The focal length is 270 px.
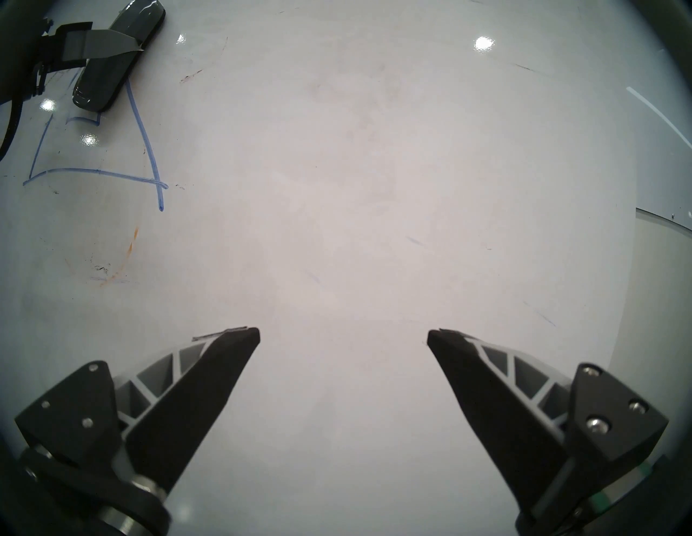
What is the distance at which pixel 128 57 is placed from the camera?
6.87 inches

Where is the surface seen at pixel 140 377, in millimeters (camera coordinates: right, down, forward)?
(-57, 32, 65)

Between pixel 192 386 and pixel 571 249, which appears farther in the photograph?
pixel 571 249

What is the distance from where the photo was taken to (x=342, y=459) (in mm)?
226

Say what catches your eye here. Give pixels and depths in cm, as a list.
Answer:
- board (344, 334): 21.5 cm

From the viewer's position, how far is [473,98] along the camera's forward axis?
7.58 inches

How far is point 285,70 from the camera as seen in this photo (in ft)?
0.640

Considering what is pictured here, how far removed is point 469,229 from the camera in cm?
20.4

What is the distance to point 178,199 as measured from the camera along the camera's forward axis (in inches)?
8.21

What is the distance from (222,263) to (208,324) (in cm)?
5.5

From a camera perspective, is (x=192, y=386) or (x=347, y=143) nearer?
(x=192, y=386)

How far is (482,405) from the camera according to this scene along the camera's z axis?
7.2 centimetres

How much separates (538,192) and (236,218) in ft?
0.816

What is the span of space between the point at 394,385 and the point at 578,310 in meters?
0.181

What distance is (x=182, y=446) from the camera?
0.064 metres

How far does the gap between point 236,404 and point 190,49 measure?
12.65 inches

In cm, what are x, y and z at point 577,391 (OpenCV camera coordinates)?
(5.7, 3.1, 5.2)
